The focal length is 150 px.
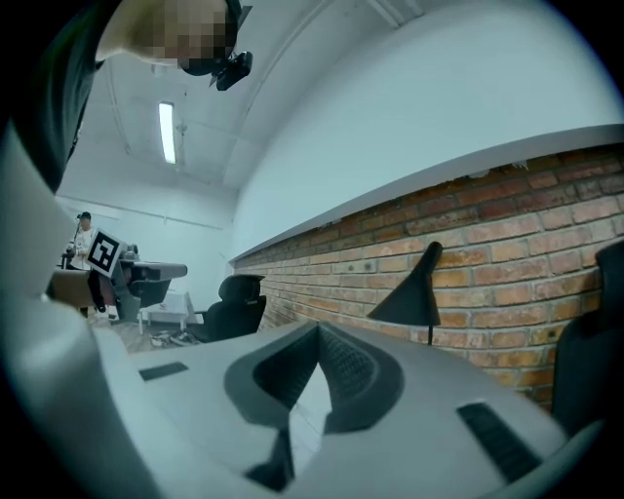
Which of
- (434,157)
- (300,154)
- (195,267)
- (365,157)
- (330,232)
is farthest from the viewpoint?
(195,267)

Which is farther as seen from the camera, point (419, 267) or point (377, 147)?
point (377, 147)

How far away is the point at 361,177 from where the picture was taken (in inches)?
18.99

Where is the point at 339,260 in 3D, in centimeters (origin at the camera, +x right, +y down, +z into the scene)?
(12.2, 5.9, 69.0)

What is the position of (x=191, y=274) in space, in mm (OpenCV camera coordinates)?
(-2418, 517, 2395)

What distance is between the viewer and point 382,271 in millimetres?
515

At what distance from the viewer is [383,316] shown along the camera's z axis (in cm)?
22.7

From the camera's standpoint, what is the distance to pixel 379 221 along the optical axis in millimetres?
556

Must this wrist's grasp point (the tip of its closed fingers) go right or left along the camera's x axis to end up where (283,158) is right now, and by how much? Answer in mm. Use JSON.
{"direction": "left", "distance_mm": 264}

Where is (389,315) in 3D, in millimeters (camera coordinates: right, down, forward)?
(128, 114, 222)

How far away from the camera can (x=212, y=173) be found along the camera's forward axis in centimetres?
265.3

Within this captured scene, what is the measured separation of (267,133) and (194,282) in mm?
2965

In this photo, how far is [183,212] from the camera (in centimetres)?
245.8

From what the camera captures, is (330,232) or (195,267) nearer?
(330,232)

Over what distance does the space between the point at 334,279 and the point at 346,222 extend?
279mm

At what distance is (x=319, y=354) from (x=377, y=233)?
54.0 cm

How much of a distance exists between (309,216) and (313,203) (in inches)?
2.71

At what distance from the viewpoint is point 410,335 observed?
1.272 feet

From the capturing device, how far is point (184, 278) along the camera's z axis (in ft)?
7.553

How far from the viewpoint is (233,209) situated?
3109mm

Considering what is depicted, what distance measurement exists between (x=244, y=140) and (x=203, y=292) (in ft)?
9.390

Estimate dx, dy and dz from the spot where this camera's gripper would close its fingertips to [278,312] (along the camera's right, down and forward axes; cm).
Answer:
(-27.2, 44.9, 97.3)

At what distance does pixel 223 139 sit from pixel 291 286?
2.602 metres

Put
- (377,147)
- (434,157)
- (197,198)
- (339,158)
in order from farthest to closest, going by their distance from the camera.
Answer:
1. (197,198)
2. (339,158)
3. (377,147)
4. (434,157)

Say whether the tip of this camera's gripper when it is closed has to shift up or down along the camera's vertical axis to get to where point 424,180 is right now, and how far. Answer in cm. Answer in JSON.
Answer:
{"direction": "up", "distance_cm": 25.4}

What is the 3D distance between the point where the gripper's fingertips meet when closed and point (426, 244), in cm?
48.0

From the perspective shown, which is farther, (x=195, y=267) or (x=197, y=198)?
(x=197, y=198)
